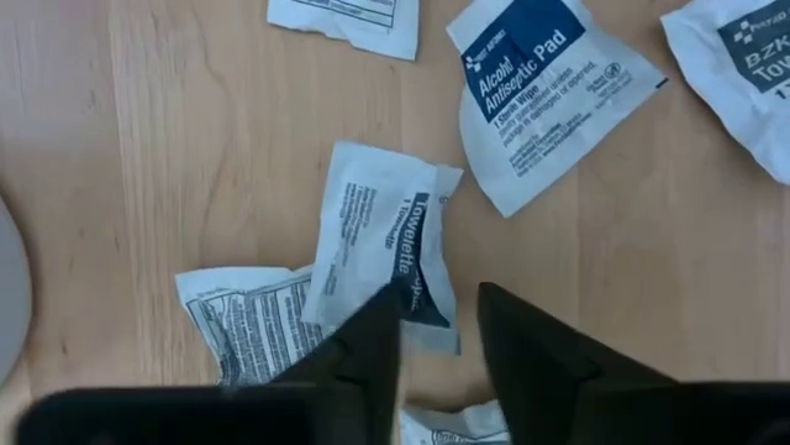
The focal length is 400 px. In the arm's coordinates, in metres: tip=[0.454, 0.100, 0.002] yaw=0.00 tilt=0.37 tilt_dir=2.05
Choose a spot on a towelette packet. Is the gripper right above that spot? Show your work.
Towelette packet: at (384, 241)
Going straight down, the gripper lands at: (435, 296)
Gap right in the image ≈ -0.014 m
Gap up in the image ≈ 0.015 m
Image right, in the arm's axes = (cos(yaw), sin(yaw)) = (cos(0.00), sin(0.00)) = (1.000, 0.000)
Image up, in the arm's axes = (-sin(yaw), cos(yaw)) = (0.000, 1.000)
Move = gap right · image right + gap up · image up = -0.014 · (1.000, 0.000) + 0.015 · (0.000, 1.000) = (-0.014, 0.015) m
Goal = tip + move = (0.454, 0.100) + (-0.014, 0.015) = (0.440, 0.115) m
Length of the move = √((-0.014)² + 0.015²) = 0.021 m
Lined up (within 0.02 m)? 0.021 ≥ 0.02, so no
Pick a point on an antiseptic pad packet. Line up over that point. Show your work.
Antiseptic pad packet: at (542, 92)
Going straight down, the gripper lands at: (435, 296)
Gap right in the image ≈ 0.028 m
Gap up in the image ≈ 0.053 m
Image right, in the arm's axes = (cos(yaw), sin(yaw)) = (cos(0.00), sin(0.00)) = (1.000, 0.000)
Image up, in the arm's axes = (-sin(yaw), cos(yaw)) = (0.000, 1.000)
Move = gap right · image right + gap up · image up = 0.028 · (1.000, 0.000) + 0.053 · (0.000, 1.000) = (0.028, 0.053) m
Goal = tip + move = (0.454, 0.100) + (0.028, 0.053) = (0.482, 0.153) m
Length of the move = √(0.028² + 0.053²) = 0.060 m
Lined up before moving (within 0.02 m)? 0.060 ≥ 0.02, so no
